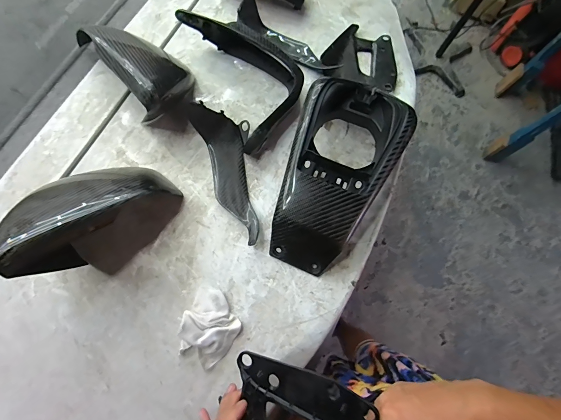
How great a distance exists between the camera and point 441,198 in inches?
65.37

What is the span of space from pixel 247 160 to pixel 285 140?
0.264ft

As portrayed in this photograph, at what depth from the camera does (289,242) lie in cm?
46.6

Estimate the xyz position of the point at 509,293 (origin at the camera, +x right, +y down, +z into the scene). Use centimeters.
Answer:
(111.1, 40.6, 153.7)

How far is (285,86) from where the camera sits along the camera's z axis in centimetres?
58.1

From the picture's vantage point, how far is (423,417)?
304mm

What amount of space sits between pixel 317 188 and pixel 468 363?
140.6 centimetres

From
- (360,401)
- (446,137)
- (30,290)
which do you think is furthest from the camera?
(446,137)

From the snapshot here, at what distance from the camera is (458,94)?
1951mm

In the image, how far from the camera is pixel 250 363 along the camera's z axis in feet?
1.216

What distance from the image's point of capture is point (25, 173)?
0.454 metres

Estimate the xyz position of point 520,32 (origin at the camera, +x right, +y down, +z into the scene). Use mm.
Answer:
(1450, -1079, 1889)

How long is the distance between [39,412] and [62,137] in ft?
1.359

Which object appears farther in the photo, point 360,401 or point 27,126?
point 27,126

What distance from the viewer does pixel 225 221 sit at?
49.2 cm

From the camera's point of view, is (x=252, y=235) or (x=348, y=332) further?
(x=348, y=332)

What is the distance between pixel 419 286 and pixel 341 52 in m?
1.218

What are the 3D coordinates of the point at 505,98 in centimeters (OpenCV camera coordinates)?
(134.7, -67.4, 187.5)

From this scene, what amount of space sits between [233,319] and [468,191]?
1648 millimetres

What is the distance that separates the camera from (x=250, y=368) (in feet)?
1.206

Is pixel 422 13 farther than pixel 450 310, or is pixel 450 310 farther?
pixel 422 13

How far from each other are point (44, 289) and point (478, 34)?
257.8 centimetres

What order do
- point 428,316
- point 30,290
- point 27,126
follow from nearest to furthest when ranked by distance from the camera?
point 30,290
point 27,126
point 428,316
